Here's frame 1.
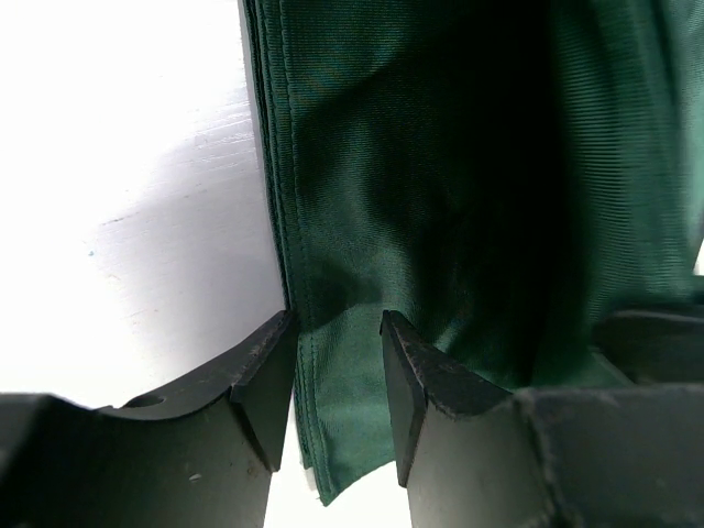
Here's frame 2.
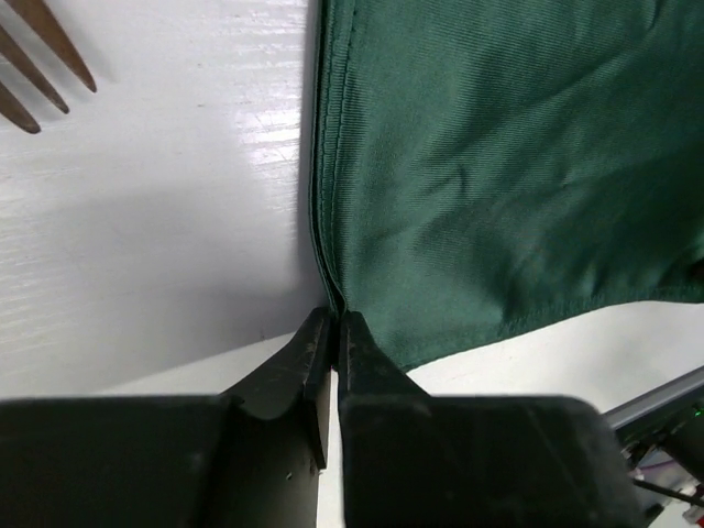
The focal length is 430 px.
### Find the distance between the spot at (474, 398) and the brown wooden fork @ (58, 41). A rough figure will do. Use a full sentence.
The Euclidean distance from the spot at (474, 398) to the brown wooden fork @ (58, 41) measures 94 millimeters.

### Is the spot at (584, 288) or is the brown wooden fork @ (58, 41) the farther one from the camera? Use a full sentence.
Comparing how far the spot at (584, 288) and the brown wooden fork @ (58, 41) are from the camera, the farther is the spot at (584, 288).

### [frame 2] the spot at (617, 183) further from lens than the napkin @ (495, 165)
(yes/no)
Yes.

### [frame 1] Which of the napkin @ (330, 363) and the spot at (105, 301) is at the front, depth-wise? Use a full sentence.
When the napkin @ (330, 363) and the spot at (105, 301) are compared by distance to the camera, the closer is the spot at (105, 301).

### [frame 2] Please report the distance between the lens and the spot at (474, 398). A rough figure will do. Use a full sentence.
The photo places the spot at (474, 398) at a depth of 34 millimeters.

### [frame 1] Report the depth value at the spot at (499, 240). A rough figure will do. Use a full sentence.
The estimated depth of the spot at (499, 240) from the camera is 170 millimeters.

